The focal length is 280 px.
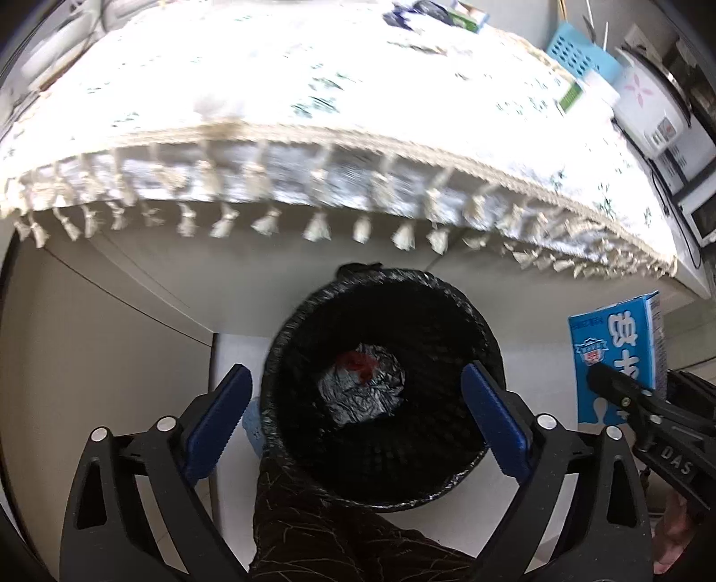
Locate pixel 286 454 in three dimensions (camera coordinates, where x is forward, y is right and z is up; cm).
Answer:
(23.5, -6.8, -15.9)

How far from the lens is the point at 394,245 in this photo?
26.4 centimetres

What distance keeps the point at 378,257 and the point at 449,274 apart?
97 mm

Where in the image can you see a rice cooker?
[645,98]

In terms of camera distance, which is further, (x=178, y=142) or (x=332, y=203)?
(x=332, y=203)

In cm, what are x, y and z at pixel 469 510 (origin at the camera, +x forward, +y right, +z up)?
(77.5, 45.4, -86.2)

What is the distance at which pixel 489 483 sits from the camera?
2.700 feet

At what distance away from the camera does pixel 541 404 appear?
0.969 metres

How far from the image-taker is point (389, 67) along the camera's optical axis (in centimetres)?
11.7

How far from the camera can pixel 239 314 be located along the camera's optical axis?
20.92 inches

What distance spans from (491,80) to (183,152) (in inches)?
8.72

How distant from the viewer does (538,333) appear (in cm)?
71.6

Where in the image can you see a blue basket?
(577, 49)

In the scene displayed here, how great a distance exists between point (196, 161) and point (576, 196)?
0.749ft

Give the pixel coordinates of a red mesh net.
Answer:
(358,363)

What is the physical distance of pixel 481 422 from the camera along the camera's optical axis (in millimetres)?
86

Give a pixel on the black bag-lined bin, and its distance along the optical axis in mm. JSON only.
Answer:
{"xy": [447, 469], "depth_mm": 276}

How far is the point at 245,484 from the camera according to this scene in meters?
0.709

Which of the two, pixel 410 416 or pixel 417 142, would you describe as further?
pixel 410 416

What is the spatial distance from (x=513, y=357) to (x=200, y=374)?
1.150 metres

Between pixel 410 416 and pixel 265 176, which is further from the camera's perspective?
pixel 410 416
